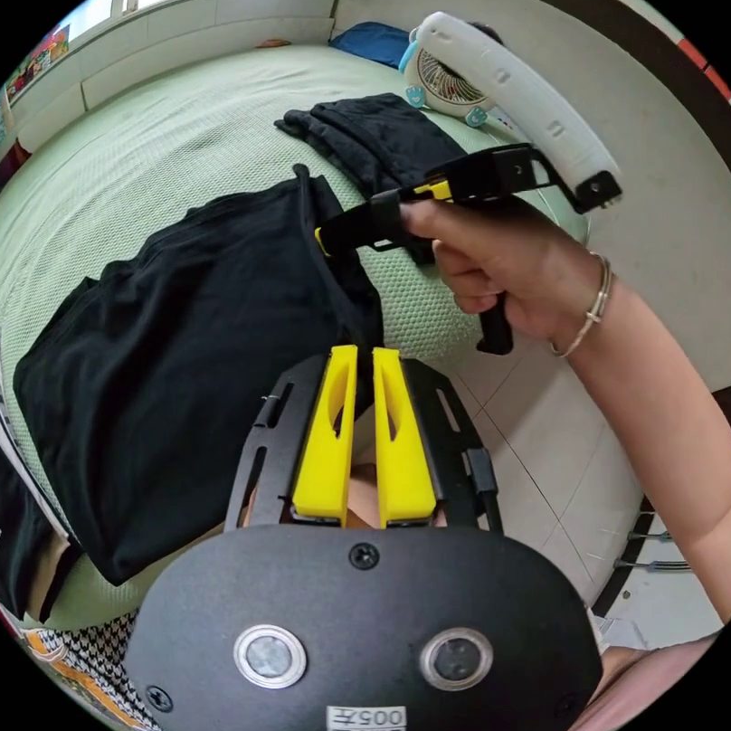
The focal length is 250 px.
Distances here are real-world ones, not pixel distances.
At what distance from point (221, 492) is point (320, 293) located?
25.4 cm

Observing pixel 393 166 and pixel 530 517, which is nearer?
pixel 393 166

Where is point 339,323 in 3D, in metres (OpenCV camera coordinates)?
(-0.029, -0.047, 0.282)

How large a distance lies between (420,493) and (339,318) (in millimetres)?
236

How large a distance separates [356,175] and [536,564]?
1.427 ft

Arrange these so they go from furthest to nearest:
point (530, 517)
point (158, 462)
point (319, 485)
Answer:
point (530, 517), point (158, 462), point (319, 485)

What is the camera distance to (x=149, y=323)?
23.4 centimetres

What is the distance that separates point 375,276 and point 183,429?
0.964 ft

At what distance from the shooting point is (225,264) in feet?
0.917

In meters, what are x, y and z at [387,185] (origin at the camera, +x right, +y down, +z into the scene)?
(0.031, -0.263, 0.315)

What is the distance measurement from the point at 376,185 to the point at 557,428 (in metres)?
1.324

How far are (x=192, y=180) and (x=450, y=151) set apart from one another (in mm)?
490

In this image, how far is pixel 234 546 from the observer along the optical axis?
4.6cm

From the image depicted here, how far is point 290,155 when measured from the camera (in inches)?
13.63

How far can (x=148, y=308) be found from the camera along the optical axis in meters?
0.240

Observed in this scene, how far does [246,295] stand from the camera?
277 mm

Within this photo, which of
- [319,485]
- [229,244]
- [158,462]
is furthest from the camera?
[229,244]

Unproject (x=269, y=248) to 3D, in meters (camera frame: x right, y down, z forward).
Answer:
(-0.124, -0.150, 0.293)

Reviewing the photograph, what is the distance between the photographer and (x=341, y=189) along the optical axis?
1.128ft

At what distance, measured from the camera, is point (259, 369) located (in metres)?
0.263

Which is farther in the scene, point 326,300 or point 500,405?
point 500,405

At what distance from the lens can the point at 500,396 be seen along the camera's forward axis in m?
1.008

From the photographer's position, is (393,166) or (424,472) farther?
(393,166)
